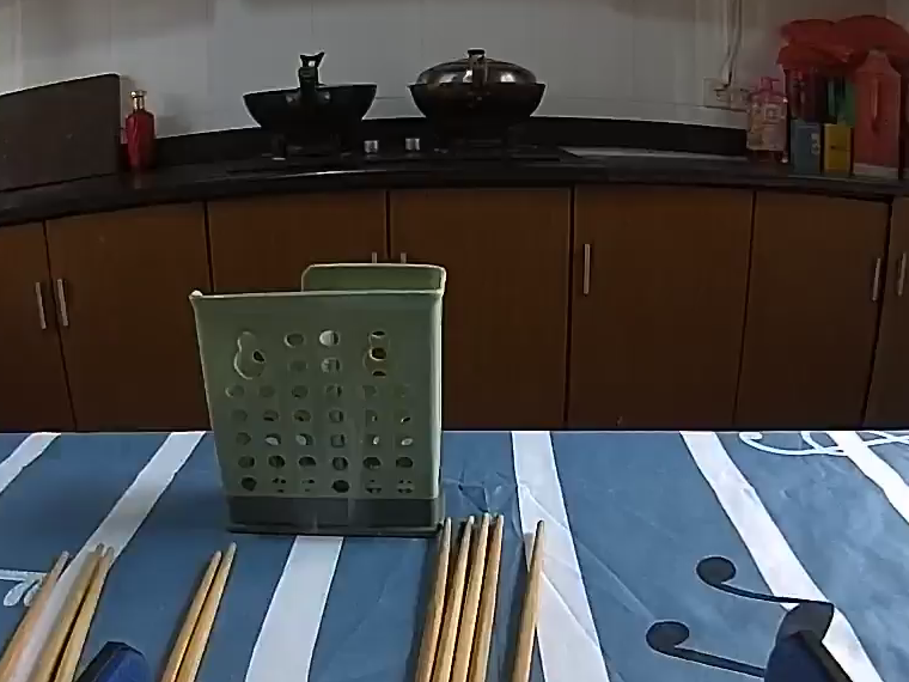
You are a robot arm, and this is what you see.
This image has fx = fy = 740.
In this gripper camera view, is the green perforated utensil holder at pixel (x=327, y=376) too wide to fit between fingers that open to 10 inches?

no

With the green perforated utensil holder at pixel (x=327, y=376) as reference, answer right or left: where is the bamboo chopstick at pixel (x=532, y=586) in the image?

right

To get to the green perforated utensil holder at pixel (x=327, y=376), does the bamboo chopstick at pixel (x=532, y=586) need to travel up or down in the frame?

up

